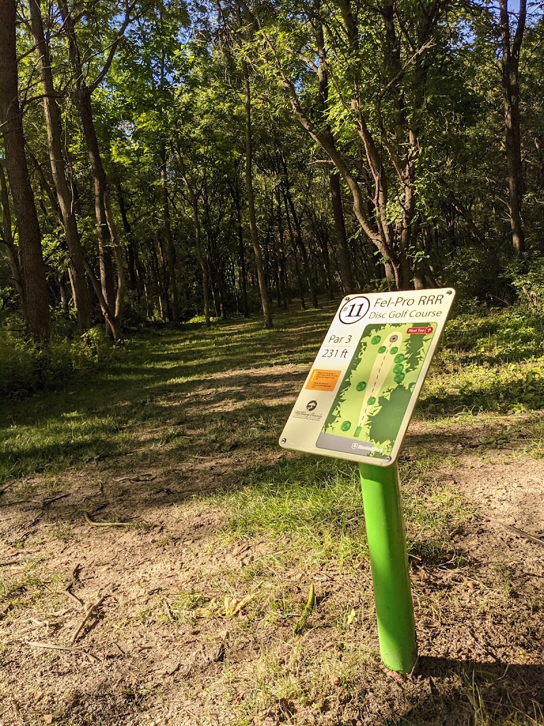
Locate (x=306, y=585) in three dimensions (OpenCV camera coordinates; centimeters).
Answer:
(20, 128, 265)

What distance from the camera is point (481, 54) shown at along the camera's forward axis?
9.94 m

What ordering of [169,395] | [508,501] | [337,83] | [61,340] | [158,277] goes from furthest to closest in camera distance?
[158,277] → [61,340] → [169,395] → [337,83] → [508,501]

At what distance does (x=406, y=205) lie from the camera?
6.79 m

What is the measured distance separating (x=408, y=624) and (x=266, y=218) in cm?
2846

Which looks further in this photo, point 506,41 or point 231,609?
point 506,41

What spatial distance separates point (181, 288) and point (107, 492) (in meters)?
28.2

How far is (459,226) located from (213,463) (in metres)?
28.4

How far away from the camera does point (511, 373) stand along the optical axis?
634 centimetres

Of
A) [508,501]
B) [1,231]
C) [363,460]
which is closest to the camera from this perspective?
[363,460]

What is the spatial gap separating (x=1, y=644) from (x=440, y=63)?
8184mm

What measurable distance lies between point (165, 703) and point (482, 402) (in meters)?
4.65

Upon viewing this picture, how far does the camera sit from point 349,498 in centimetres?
346

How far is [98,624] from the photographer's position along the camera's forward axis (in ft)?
8.46

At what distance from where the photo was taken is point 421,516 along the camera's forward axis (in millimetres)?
3119

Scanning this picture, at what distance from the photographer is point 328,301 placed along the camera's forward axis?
31594 mm

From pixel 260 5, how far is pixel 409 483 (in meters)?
10.4

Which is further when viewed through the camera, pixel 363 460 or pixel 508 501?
pixel 508 501

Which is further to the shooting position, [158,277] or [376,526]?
[158,277]

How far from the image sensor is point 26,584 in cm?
299

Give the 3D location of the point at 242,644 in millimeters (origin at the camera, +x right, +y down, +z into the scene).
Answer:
(-148, 1406, 2305)

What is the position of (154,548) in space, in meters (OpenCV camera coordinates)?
(-0.83, 1.32, 3.27)

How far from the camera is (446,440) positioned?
4516 millimetres
